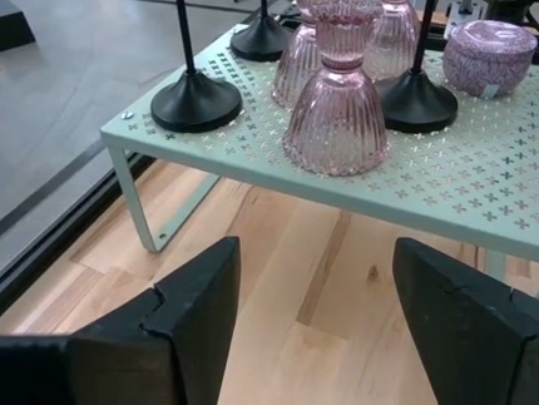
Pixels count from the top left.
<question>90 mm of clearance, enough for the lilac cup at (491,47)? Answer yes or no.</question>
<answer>yes</answer>
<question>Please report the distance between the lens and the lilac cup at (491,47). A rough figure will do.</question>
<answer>The lilac cup at (491,47) lies at roughly 292 mm from the camera.</answer>
